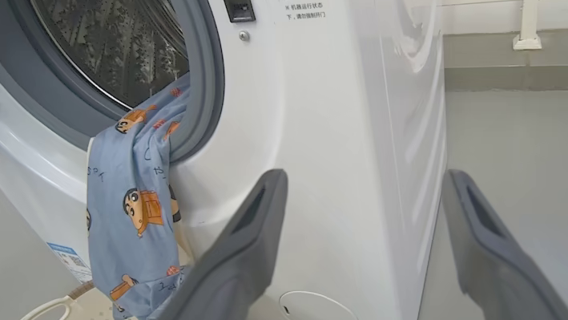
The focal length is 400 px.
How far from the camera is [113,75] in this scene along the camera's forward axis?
1.973 ft

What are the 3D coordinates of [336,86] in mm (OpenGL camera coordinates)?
(39, 54, -281)

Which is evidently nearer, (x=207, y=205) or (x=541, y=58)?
(x=207, y=205)

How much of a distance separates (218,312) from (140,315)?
461 mm

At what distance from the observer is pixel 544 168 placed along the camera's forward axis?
67.1cm

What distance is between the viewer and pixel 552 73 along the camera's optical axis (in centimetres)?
81.9

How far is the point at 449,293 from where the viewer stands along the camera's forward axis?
54.6 centimetres

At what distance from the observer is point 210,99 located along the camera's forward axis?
0.367 meters

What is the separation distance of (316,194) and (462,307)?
320 millimetres

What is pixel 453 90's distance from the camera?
37.56 inches

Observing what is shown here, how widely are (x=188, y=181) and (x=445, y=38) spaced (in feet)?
2.873

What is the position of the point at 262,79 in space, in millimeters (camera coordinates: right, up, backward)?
(-17, 67, -329)

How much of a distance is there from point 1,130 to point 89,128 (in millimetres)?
130

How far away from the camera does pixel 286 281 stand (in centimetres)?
47.3

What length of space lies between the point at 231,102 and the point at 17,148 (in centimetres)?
34.9

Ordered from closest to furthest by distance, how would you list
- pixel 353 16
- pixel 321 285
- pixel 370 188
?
pixel 353 16 → pixel 370 188 → pixel 321 285

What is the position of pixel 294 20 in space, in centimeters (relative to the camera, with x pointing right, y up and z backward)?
(0.7, 9.5, -26.2)

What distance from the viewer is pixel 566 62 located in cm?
80.2

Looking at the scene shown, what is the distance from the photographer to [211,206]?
46.7cm

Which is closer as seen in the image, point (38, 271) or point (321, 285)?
point (321, 285)

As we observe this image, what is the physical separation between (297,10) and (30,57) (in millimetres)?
399

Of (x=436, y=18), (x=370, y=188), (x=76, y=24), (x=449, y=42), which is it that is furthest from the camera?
(x=449, y=42)

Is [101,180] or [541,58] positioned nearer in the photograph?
[101,180]
